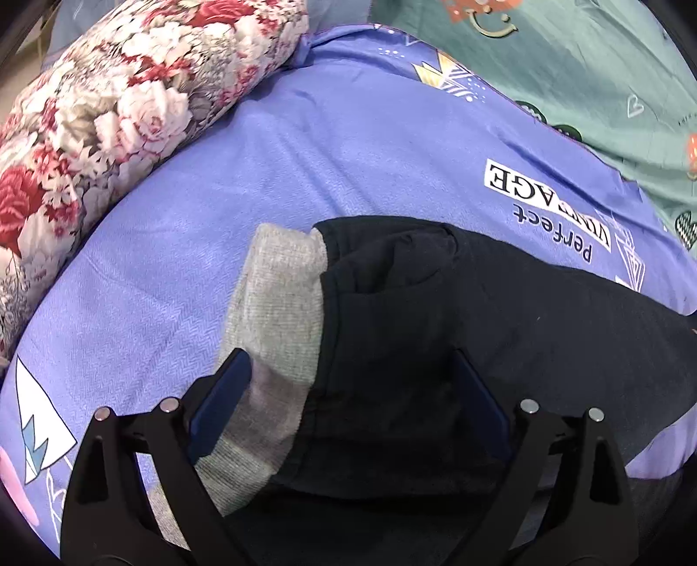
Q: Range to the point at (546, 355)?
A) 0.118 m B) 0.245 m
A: A
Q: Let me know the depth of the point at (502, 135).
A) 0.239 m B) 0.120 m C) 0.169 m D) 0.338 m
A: A
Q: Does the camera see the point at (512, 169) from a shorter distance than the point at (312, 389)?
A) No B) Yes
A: A
